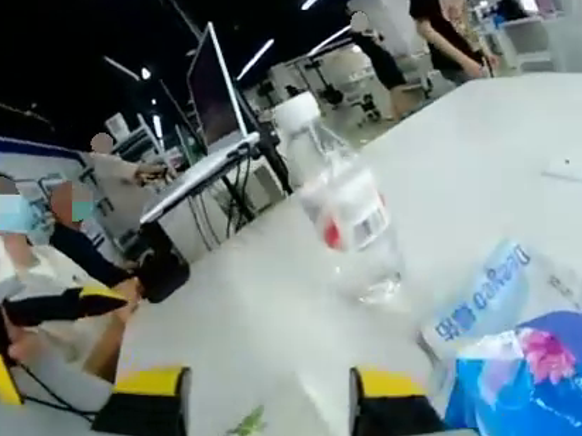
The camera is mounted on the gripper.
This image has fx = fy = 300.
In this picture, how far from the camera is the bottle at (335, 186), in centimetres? around 19.3cm
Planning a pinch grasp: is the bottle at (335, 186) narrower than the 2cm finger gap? no
